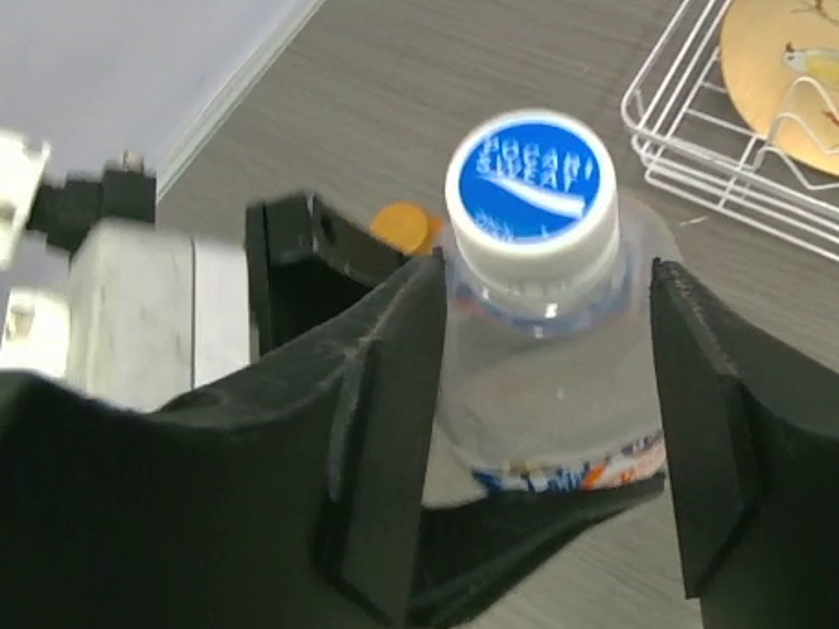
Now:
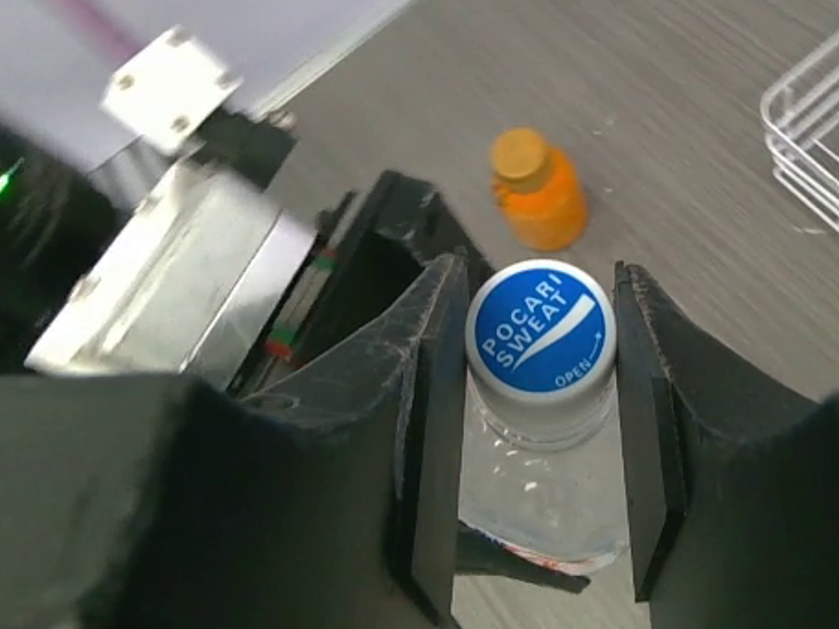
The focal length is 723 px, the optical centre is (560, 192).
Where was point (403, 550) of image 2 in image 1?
on the gripper
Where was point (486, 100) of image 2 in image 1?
[337, 197]
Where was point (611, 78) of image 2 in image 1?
[458, 138]
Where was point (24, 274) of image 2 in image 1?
moved
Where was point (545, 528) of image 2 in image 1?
moved
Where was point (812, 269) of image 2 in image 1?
[710, 255]
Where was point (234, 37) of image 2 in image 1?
hidden
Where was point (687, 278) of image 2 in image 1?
hidden
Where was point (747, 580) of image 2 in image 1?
on the gripper
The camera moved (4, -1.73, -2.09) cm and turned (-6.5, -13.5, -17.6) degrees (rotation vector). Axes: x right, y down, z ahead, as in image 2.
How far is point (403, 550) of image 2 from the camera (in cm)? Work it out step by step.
In image 1: it moves with the camera, so can't triangulate
Depth ≈ 8.5 cm
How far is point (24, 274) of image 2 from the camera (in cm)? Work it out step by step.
In image 1: it moved, so can't triangulate
Depth ≈ 18.2 cm
